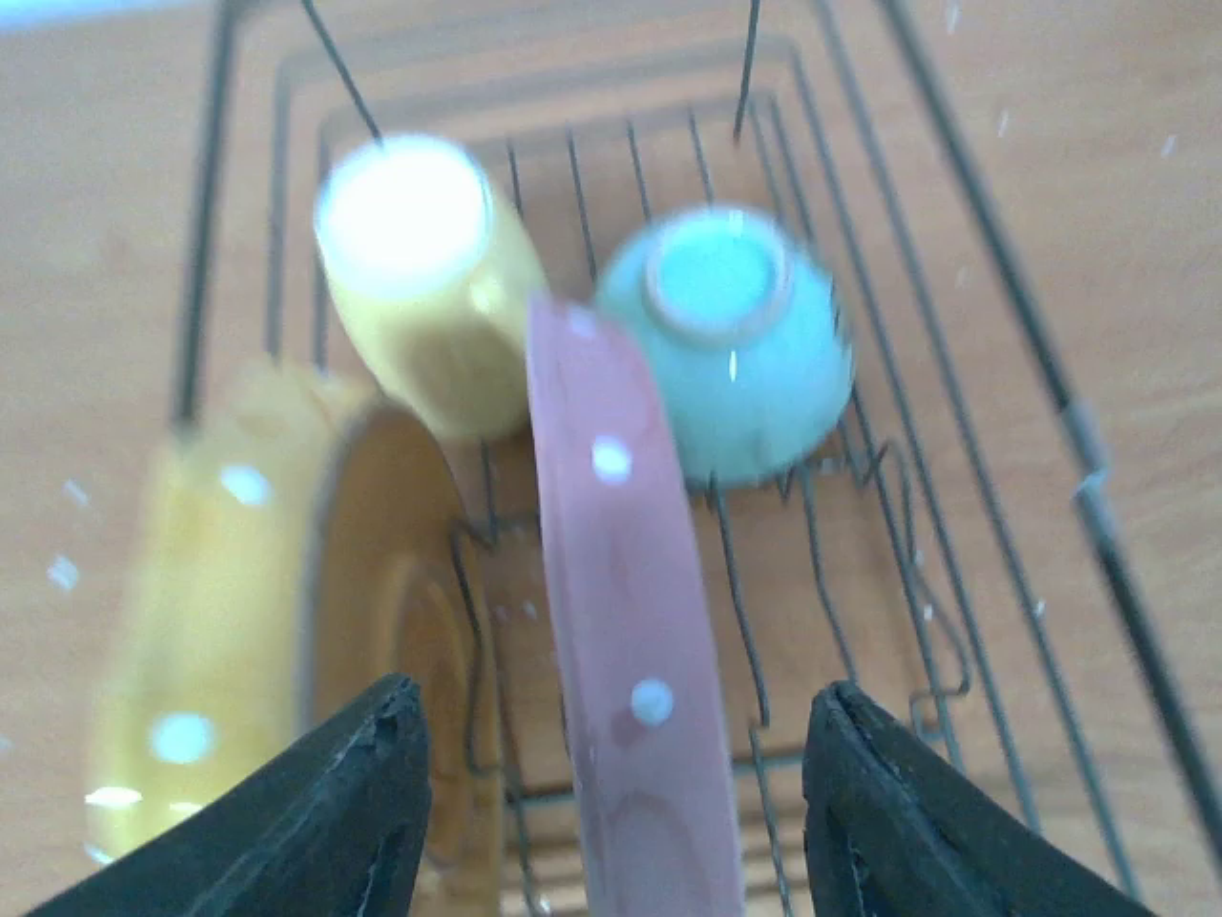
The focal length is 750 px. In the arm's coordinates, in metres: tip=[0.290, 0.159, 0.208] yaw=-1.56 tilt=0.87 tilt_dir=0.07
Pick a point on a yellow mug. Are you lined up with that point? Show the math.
Yellow mug: at (430, 262)
Where the gripper would land if it went straight down: (633, 718)
Offset right in the picture ≈ -0.066 m
Offset up in the picture ≈ 0.138 m
Picture right, in the arm's axes = (cos(yaw), sin(yaw)) = (cos(-1.56), sin(-1.56)) = (0.011, -1.000)
Picture up, in the arm's axes = (-sin(yaw), cos(yaw)) = (1.000, 0.011)
Move = offset right × picture right + offset up × picture up = -0.066 × (0.011, -1.000) + 0.138 × (1.000, 0.011) = (0.137, 0.068) m
New position = tip + move = (0.290, 0.159) + (0.137, 0.068) = (0.427, 0.227) m
Distance to move = √(0.137² + 0.068²) = 0.153 m
Lined up (within 0.02 m)? 0.153 ≥ 0.02, so no
